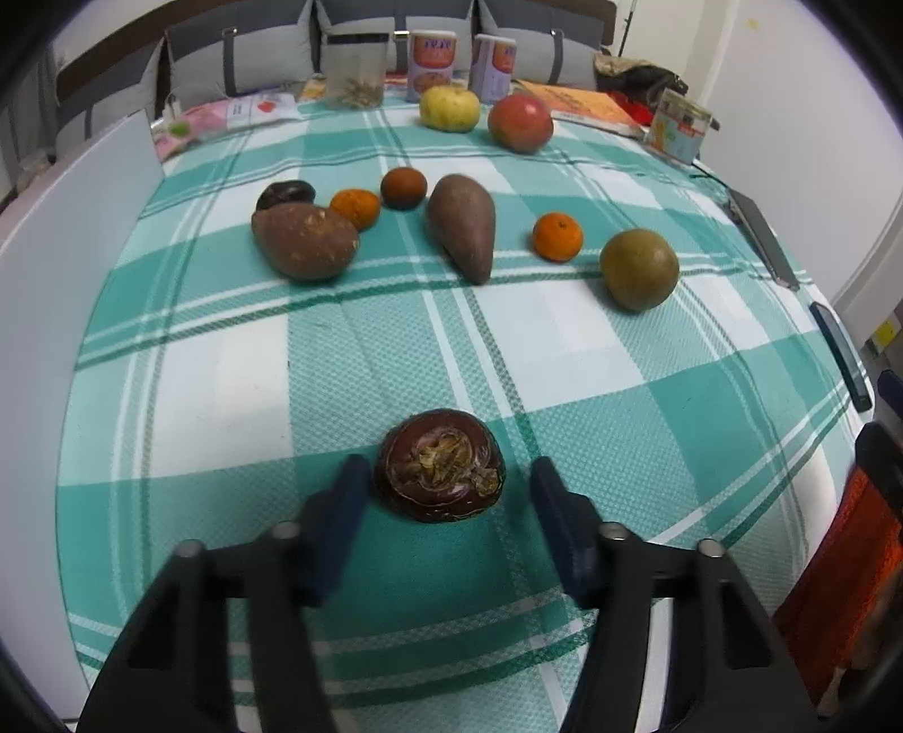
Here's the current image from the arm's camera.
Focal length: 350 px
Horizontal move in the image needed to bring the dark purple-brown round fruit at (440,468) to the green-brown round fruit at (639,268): right.
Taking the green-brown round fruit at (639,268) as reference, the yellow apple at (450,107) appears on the left side in the photo.
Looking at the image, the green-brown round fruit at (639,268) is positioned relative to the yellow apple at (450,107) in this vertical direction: down.
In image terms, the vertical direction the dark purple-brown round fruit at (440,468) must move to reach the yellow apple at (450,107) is up.
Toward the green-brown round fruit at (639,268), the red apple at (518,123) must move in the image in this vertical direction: down.
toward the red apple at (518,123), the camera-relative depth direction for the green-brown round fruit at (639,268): farther
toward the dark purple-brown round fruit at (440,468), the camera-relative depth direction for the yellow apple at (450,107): closer
